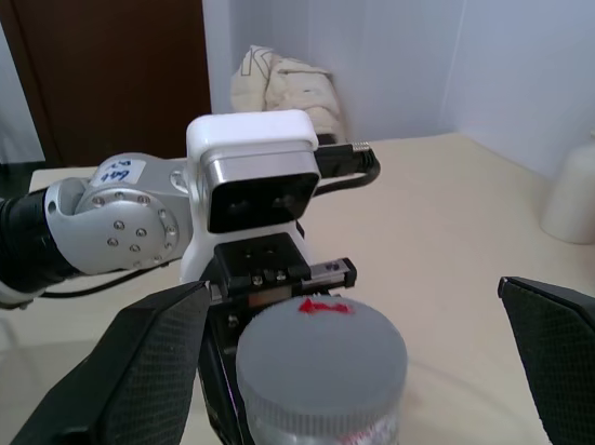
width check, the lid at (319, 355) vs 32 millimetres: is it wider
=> Yes.
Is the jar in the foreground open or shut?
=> Shut, with its lid on
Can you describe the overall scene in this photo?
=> A jar with a grey top stands on a cream-coloured table between two dark gripper fingers. Behind it is a white and grey robot arm with a black cable, and further back are a pale crumpled cloth or bag, a light wall and a dark brown panel.
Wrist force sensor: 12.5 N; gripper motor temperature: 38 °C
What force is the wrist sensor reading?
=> 12.5 N
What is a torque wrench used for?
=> It tightens a nut or bolt to a specific, set torque.
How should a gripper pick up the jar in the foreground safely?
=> Grip it evenly around its sides with gentle, firm pressure and keep it level while lifting.
